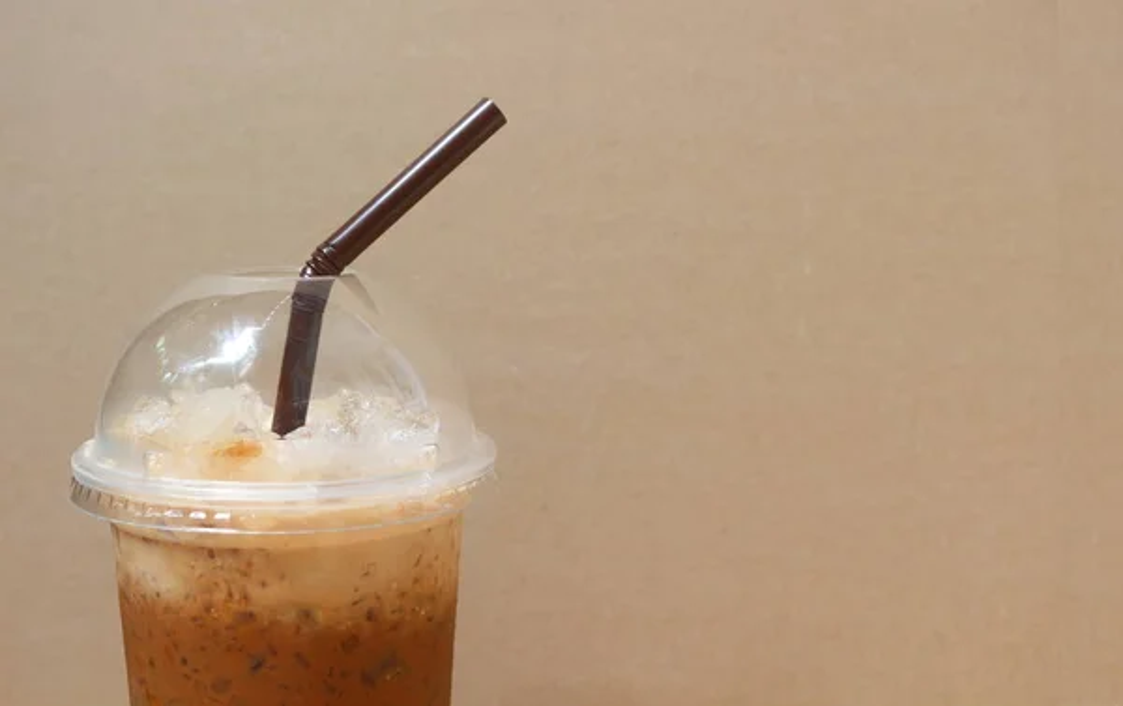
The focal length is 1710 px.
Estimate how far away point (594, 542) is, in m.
0.517
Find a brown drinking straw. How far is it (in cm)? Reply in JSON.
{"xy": [352, 248], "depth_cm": 41.8}
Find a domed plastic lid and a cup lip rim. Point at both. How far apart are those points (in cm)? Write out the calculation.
Domed plastic lid: pixel (229, 399), depth ≈ 40.8 cm
Cup lip rim: pixel (289, 489), depth ≈ 38.6 cm
Gap in the image plane ≈ 2.7 cm
Depth gap = 40.8 - 38.6 = 2.2 cm
Distance = √(gap in the image plane² + depth gap²) = √(2.7² + 2.2²) = 3.5 cm
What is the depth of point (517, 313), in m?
0.510
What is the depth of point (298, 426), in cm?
40.0
